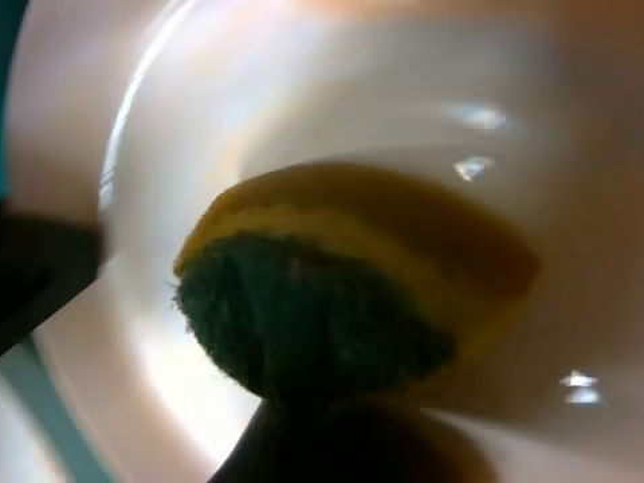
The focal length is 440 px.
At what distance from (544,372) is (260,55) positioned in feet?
0.262

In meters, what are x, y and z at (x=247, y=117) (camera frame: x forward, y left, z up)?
(0.087, 0.015, 0.025)

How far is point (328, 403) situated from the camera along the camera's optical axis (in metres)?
0.076

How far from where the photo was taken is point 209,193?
97 millimetres

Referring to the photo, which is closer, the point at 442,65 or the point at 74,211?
the point at 442,65

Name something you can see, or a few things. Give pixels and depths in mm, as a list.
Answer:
- clamped sponge [326, 302]: 81 mm

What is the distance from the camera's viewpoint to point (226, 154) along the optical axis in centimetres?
9.2

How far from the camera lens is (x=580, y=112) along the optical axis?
0.214 ft

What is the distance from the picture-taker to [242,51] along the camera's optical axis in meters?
0.083

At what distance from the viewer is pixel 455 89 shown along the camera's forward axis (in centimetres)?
7.1

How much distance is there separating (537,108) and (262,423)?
0.215ft

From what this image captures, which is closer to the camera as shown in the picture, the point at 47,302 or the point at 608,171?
the point at 608,171

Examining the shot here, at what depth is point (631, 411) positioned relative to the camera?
3.08 inches

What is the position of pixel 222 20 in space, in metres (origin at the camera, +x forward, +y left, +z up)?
(0.083, 0.019, 0.043)

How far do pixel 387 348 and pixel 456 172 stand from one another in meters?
0.034

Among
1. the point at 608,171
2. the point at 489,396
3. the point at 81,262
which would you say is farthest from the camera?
the point at 81,262

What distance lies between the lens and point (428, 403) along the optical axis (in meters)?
0.092
